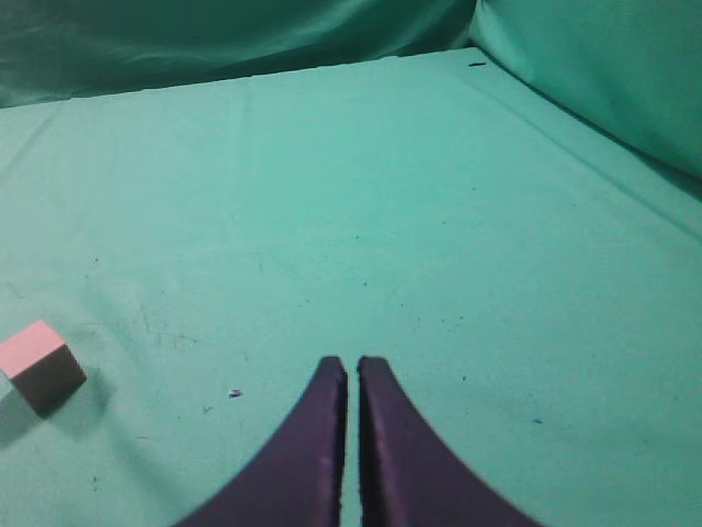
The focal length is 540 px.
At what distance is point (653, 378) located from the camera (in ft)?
0.910

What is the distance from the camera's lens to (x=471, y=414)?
0.886ft

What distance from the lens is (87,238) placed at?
0.403 m

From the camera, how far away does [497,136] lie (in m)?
0.470

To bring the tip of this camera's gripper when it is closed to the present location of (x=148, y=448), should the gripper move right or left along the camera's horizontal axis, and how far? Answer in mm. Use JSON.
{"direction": "left", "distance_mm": 100}

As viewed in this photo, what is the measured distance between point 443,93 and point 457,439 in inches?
14.78

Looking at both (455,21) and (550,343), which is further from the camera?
(455,21)

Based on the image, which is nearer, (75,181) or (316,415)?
(316,415)

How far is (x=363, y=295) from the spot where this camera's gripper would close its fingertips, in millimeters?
217

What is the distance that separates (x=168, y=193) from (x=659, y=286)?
0.362 m

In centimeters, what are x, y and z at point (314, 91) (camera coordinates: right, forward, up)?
(-4.2, 57.3, 16.1)

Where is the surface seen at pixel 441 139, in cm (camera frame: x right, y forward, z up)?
(7.7, 47.3, 9.1)

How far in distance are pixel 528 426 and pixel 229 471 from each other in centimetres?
14.5

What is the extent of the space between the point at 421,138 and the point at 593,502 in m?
0.321

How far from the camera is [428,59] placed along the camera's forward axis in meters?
0.611

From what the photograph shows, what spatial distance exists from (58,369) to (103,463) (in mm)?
59

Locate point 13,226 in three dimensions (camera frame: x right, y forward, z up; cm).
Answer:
(-26.3, 42.1, 1.3)

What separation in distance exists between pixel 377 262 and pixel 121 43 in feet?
1.392

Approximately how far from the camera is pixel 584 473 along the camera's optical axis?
24.4 cm

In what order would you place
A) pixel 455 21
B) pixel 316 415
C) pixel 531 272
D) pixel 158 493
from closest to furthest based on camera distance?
pixel 316 415 < pixel 158 493 < pixel 531 272 < pixel 455 21

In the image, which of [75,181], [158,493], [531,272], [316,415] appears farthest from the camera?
[75,181]

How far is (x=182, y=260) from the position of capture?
377 millimetres

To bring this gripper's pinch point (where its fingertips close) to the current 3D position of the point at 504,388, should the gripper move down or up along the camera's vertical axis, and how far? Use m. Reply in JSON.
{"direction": "down", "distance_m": 0.049}

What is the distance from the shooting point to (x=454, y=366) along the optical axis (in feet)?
0.961

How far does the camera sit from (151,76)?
2.023ft

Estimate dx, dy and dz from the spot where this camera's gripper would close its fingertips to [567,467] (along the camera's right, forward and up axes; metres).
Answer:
(0.098, 0.125, -0.076)
